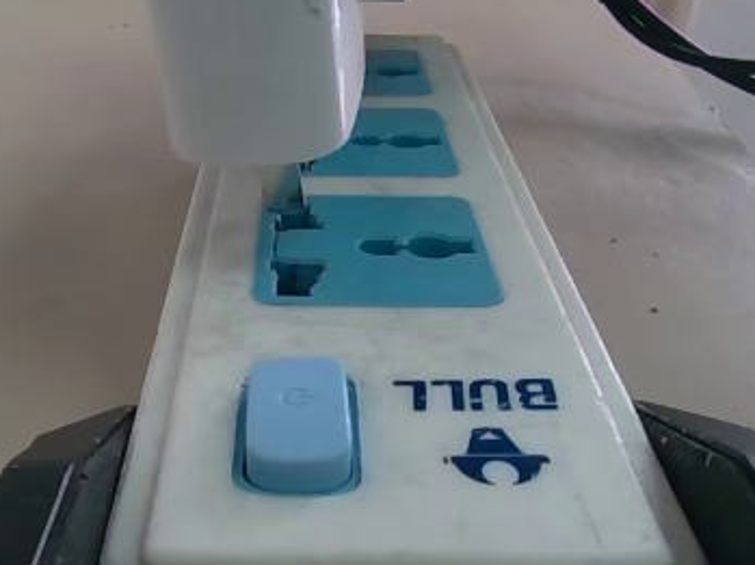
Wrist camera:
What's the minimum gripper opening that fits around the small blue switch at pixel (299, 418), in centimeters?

1.1 cm

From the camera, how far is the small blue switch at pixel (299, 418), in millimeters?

88 mm

